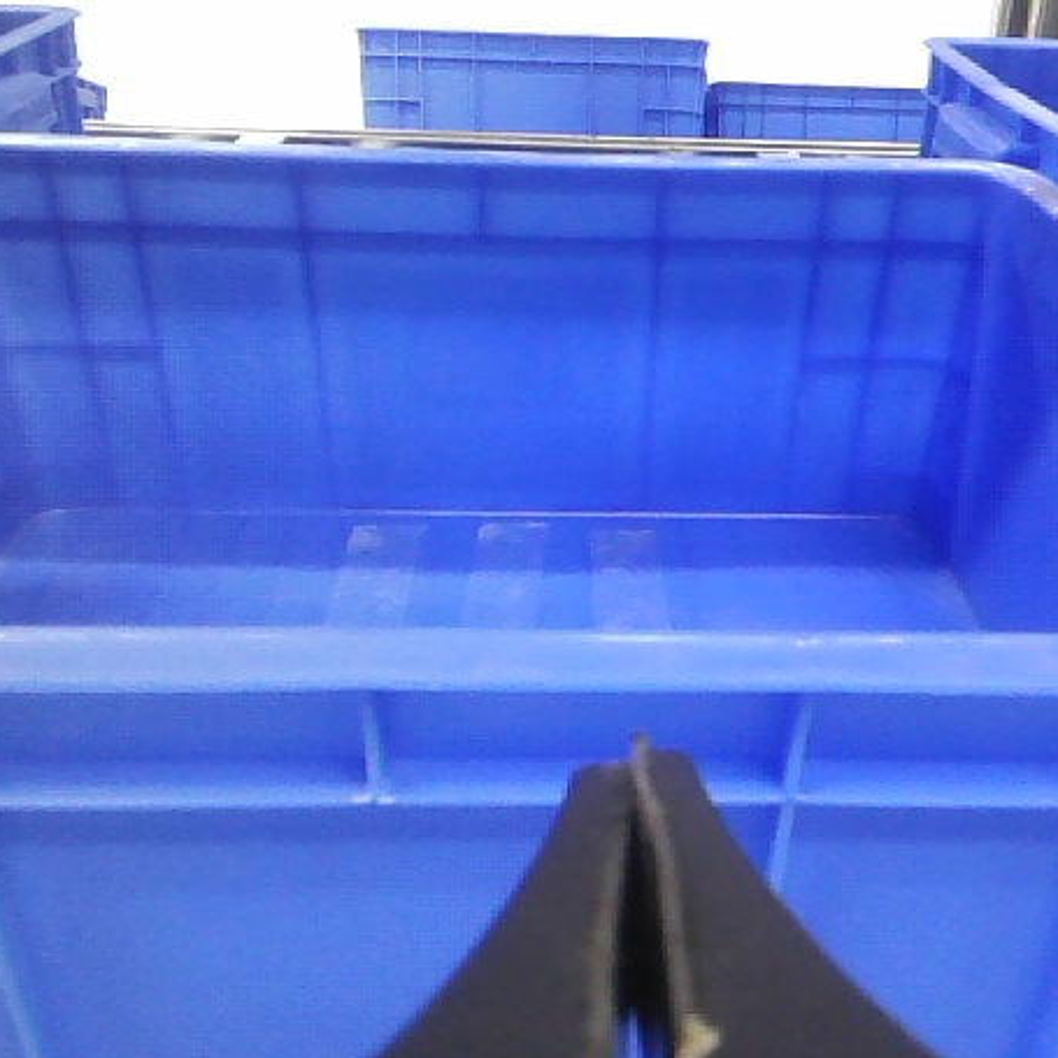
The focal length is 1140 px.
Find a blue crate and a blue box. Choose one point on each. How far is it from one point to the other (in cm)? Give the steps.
Blue crate: at (429, 80), depth ≈ 138.5 cm
Blue box: at (745, 110), depth ≈ 163.8 cm
Offset across the image ≈ 41.4 cm
Depth offset = 163.8 - 138.5 = 25.3 cm
Total distance = √(offset across the image² + depth offset²) = √(41.4² + 25.3²) = 48.5 cm
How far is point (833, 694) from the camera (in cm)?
18.0
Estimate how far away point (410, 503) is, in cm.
50.8
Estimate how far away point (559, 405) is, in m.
0.486
